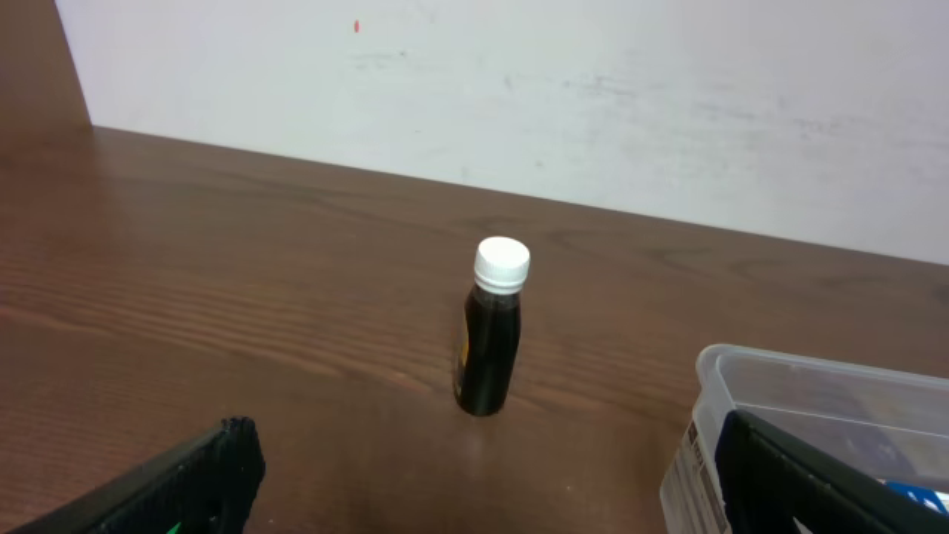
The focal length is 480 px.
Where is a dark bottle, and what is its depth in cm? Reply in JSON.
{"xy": [490, 338], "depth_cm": 27.6}
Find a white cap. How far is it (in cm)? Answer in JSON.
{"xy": [501, 260], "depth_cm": 25.9}
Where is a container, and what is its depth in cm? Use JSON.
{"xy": [868, 413], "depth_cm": 24.8}
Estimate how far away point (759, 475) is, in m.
0.080
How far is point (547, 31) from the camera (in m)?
0.518
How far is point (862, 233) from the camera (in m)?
0.598
